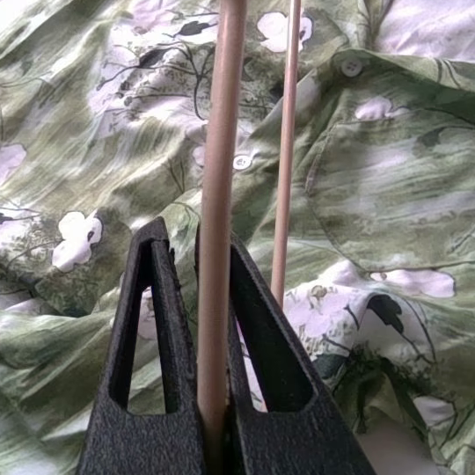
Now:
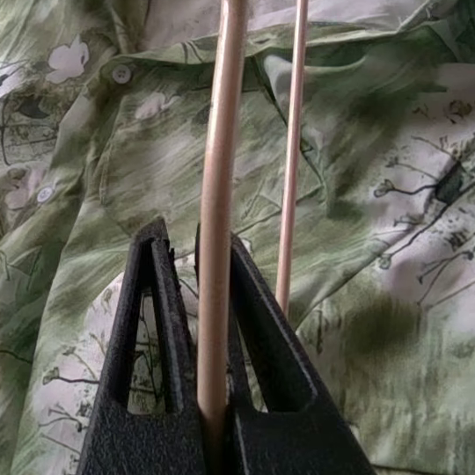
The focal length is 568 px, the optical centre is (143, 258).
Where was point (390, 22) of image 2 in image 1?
out of view
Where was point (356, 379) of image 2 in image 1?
out of view
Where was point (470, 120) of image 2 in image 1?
out of view
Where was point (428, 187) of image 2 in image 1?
out of view
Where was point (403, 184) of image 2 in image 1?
out of view
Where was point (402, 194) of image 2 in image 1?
out of view
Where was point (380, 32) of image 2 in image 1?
out of view
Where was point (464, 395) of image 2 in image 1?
out of view
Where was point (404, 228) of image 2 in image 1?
out of view
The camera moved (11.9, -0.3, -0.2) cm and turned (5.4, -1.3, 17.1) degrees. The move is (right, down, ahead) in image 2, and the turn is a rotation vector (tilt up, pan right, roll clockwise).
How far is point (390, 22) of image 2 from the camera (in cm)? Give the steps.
Match in image 1: out of view, so can't triangulate
Depth ≈ 26.2 cm
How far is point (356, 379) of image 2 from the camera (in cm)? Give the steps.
Match in image 1: out of view, so can't triangulate
Depth ≈ 25.7 cm
